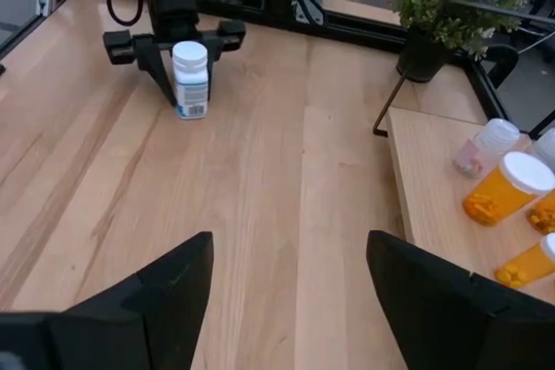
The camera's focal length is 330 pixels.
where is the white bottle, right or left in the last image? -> left
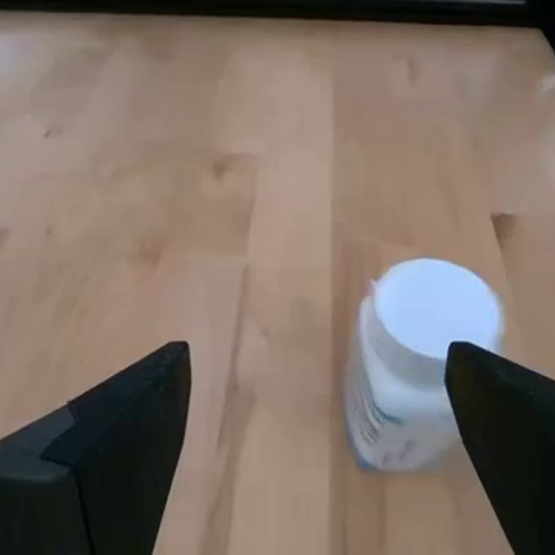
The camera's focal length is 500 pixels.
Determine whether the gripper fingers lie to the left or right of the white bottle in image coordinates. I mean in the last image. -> left
